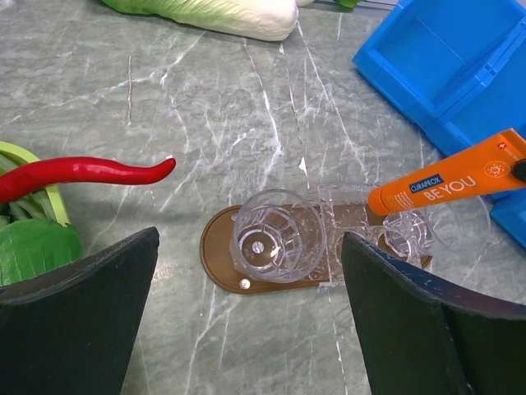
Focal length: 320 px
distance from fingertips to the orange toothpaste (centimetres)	17.1
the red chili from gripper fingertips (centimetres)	21.6
